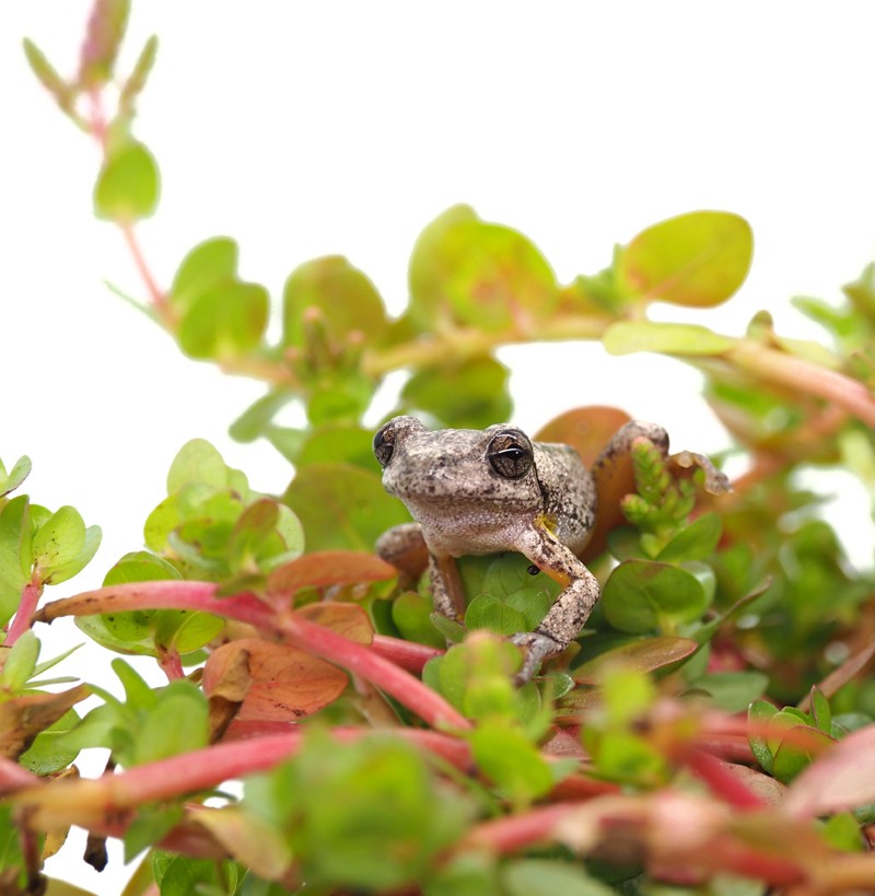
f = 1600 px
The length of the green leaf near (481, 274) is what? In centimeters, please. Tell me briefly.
My estimate is 1.7 cm.
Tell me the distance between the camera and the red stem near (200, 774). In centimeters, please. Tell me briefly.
11.0 cm from the camera.
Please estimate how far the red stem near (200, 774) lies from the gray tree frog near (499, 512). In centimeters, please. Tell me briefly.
Around 5.1 cm.
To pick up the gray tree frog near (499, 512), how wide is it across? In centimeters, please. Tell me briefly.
It's about 1.8 cm across.
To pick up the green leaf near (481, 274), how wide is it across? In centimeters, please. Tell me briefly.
That'd be about 1.1 cm.
